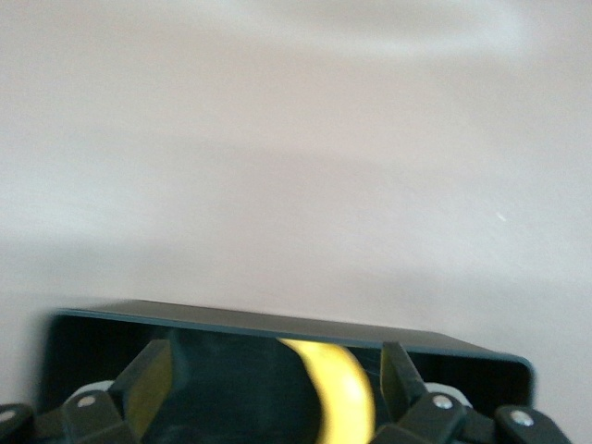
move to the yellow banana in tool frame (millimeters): 39 to the right; 57 down; 94 forward
